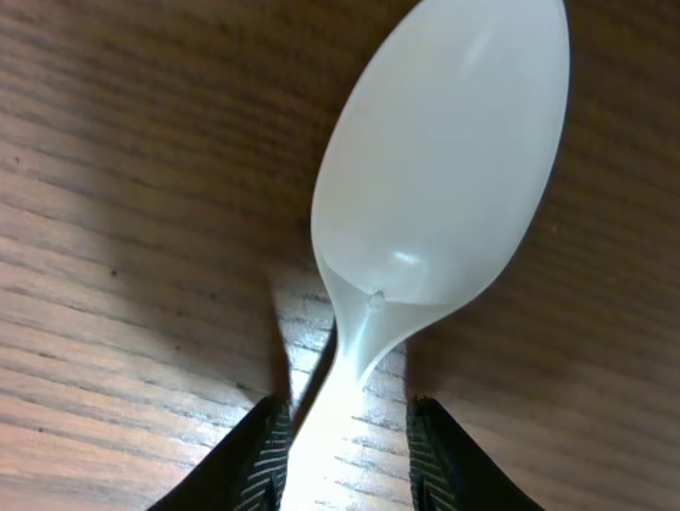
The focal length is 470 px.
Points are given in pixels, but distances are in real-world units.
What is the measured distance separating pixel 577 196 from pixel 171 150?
0.072 meters

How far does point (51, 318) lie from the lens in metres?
0.090

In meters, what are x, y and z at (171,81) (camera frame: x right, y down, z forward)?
(-0.027, -0.028, 0.074)

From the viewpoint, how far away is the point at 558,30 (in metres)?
0.072

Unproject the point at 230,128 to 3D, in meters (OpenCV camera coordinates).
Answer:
(-0.018, -0.021, 0.077)

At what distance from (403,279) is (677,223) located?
0.177ft

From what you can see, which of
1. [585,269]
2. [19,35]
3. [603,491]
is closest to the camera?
[19,35]

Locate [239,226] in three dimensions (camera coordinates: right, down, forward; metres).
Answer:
(-0.018, -0.005, 0.084)

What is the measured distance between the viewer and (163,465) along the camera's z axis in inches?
4.16

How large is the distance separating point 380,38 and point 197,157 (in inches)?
1.40

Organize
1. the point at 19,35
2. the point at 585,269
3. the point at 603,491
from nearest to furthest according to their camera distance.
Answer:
the point at 19,35
the point at 585,269
the point at 603,491

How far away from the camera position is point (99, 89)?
74mm

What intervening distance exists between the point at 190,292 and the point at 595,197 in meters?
0.078

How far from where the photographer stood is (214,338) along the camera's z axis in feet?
0.306

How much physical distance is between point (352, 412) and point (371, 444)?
11mm

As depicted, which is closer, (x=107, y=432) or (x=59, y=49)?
(x=59, y=49)

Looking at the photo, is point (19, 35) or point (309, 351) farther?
point (309, 351)

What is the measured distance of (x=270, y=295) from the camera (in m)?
0.090

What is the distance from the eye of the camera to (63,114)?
7.5cm

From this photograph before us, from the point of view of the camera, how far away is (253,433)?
7.6 cm

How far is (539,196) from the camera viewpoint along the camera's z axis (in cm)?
8.2

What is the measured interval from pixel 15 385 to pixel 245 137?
0.071 meters
